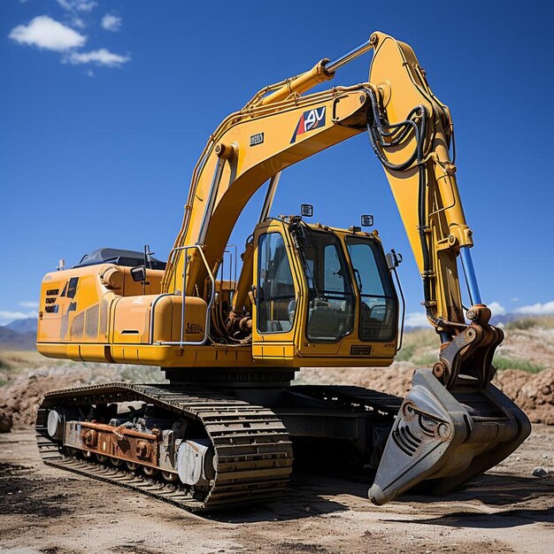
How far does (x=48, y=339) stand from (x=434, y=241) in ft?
23.7

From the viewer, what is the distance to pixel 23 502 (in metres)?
8.65

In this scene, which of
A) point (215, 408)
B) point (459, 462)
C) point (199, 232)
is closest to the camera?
point (459, 462)

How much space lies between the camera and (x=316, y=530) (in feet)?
23.9

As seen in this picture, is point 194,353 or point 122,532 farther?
point 194,353

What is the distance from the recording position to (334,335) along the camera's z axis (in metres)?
8.77

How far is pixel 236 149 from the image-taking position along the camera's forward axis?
9.84 metres

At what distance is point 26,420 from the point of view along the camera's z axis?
17.3 meters

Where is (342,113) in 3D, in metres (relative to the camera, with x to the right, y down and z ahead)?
(0.75, -1.85, 8.35)

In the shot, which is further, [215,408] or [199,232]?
[199,232]

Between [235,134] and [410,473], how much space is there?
5.24 m

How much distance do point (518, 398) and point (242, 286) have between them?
10.5m

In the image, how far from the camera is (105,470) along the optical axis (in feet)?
34.5

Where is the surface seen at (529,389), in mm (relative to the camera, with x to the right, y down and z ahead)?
(6087, 2719, 17781)

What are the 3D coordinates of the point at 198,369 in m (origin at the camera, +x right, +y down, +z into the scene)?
(-1.08, 1.27, 10.16)

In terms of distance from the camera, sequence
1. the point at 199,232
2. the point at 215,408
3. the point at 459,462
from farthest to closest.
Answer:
1. the point at 199,232
2. the point at 215,408
3. the point at 459,462

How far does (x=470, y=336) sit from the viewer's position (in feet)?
21.9

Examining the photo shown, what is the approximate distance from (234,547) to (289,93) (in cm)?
591

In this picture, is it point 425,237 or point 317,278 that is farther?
point 317,278

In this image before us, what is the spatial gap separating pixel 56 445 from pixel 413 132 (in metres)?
7.94

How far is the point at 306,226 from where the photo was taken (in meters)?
9.11

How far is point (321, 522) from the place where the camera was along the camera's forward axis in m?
7.64

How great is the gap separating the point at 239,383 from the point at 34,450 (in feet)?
17.6
